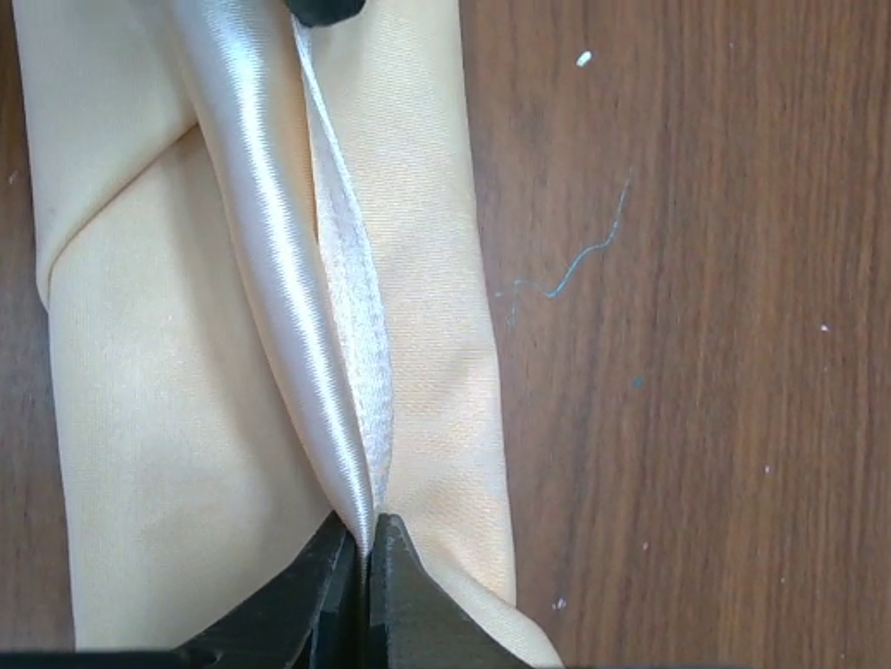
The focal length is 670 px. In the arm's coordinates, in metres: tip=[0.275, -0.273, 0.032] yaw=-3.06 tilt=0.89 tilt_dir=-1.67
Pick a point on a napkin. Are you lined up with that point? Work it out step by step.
Napkin: pixel (171, 430)
Spot straight below the gripper: (353, 518)
Gap right in the image ≈ -0.042 m
Gap up in the image ≈ 0.022 m
Image right, in the arm's axes = (cos(yaw), sin(yaw)) = (cos(-3.06), sin(-3.06)) = (-0.997, -0.082)
Image up, in the arm's axes = (-sin(yaw), cos(yaw)) = (0.082, -0.997)
Move = gap right · image right + gap up · image up = -0.042 · (-0.997, -0.082) + 0.022 · (0.082, -0.997) = (0.044, -0.018) m
Target = tip + move = (0.275, -0.273) + (0.044, -0.018) = (0.319, -0.291) m
Length of the move = √(0.044² + (-0.018)²) = 0.048 m
Lined up (within 0.02 m)? 0.048 ≥ 0.02, so no
